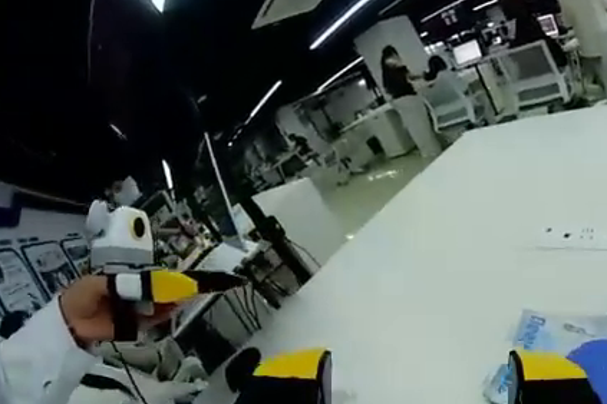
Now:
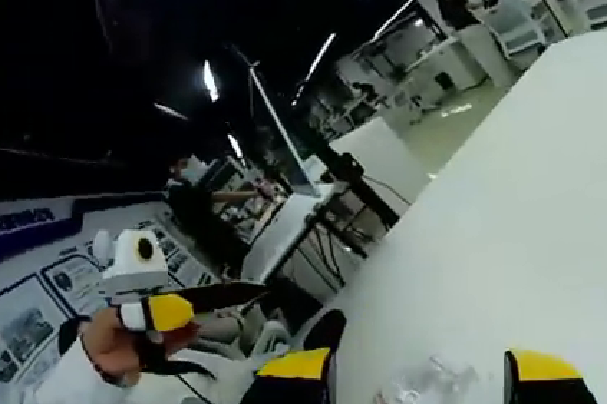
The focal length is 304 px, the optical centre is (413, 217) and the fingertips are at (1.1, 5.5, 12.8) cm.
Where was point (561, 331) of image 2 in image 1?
[417, 371]
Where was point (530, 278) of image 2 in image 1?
[402, 332]
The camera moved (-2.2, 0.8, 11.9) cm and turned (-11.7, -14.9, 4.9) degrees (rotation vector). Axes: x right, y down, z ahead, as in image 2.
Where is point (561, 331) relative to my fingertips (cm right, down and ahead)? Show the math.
In image 1: (417, 371)
Lens distortion: too large to triangulate
Depth ≈ 22.2 cm
Right of the camera ≈ 12.5 cm
Down from the camera ≈ 9.7 cm
From the fingertips = (right, down, depth) - fingertips = (12.5, 9.7, 22.2) - (1.1, 5.5, 12.8) = (11.4, 4.2, 9.4) cm
If I closed now, would that point be between the fingertips? no
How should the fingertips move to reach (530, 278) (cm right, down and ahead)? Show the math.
In image 1: (402, 332)
Lens distortion: too large to triangulate
Depth ≈ 28.8 cm
Right of the camera ≈ 11.8 cm
Down from the camera ≈ 6.3 cm
From the fingertips = (right, down, depth) - fingertips = (11.8, 6.3, 28.8) - (1.1, 5.5, 12.8) = (10.7, 0.8, 16.0) cm
If I closed now, would that point be between the fingertips? no
